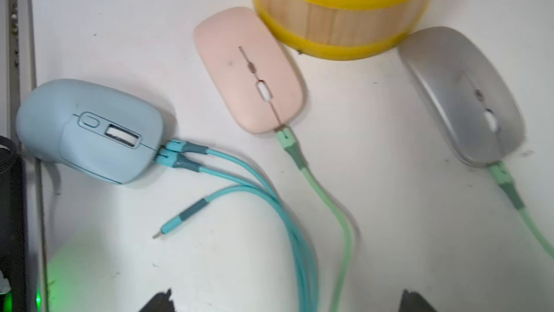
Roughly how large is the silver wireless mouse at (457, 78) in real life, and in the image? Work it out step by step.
Actual size ≈ 10.8 cm
Opposite edges: (428, 28), (503, 158)
Size in pixels = √((503 - 428)² + (158 - 28)²) = 150 px
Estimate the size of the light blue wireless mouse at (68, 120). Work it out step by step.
Actual size ≈ 9.7 cm
Opposite edges: (21, 105), (156, 150)
Size in pixels = √((156 - 21)² + (150 - 105)²) = 142 px
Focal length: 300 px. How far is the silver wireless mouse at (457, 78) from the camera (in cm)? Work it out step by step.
Distance = focal length · actual size / size in pixels = 300 · 10.8 / 150 = 21.6 cm
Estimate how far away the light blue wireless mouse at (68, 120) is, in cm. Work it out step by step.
Distance = focal length · actual size / size in pixels = 300 · 9.7 / 142 = 20.5 cm
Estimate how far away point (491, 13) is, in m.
0.27
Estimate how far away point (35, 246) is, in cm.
20.0
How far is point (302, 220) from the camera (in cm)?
20.5
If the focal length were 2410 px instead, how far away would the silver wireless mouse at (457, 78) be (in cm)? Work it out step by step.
Distance = focal length · actual size / size in pixels = 2410 · 10.8 / 150 = 173.5 cm
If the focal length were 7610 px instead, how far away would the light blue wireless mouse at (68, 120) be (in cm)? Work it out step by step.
Distance = focal length · actual size / size in pixels = 7610 · 9.7 / 142 = 519.8 cm
